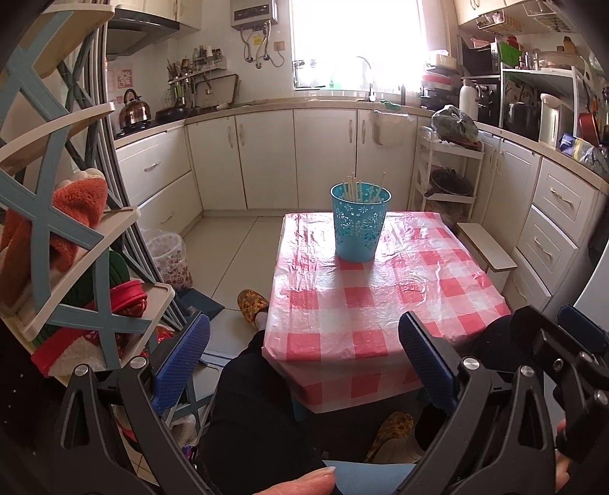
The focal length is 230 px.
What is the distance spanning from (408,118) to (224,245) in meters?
1.317

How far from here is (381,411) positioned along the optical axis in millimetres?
570

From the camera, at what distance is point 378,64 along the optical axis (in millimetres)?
1397

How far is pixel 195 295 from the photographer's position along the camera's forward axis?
3.407ft

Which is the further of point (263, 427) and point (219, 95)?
point (219, 95)

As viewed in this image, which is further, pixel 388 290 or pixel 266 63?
pixel 266 63

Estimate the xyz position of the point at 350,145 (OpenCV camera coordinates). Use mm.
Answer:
(283, -611, 1289)

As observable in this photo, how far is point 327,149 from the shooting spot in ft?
4.353

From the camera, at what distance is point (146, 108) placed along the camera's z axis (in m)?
1.102

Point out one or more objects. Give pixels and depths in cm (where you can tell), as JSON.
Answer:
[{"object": "bright window", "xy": [358, 42]}, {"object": "tabletop", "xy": [381, 305], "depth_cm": 43.1}, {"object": "blue perforated holder", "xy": [361, 223], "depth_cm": 47.8}]

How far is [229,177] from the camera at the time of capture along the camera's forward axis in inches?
59.25

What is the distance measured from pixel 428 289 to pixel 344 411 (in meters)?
0.460

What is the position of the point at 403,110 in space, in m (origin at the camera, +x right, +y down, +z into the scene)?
(0.587, -0.799, 1.105)

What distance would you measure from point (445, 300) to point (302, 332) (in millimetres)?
302

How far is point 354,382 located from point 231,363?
23.6 centimetres

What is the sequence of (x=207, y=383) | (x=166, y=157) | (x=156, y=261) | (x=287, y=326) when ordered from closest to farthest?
(x=287, y=326) → (x=207, y=383) → (x=156, y=261) → (x=166, y=157)

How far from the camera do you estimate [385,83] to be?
1477 mm

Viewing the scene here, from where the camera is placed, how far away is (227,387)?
0.336 m
